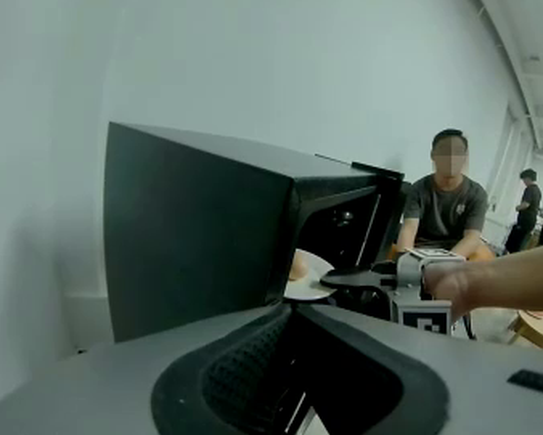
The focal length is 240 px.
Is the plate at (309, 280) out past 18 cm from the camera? yes
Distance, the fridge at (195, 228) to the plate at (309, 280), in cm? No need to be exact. Looks like 19 cm.
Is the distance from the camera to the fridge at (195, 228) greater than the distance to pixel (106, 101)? no
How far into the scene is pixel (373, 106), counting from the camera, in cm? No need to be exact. Approximately 119 cm.
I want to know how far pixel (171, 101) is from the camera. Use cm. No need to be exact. Roughly 75 cm from the viewpoint.
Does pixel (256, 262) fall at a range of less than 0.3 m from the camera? yes
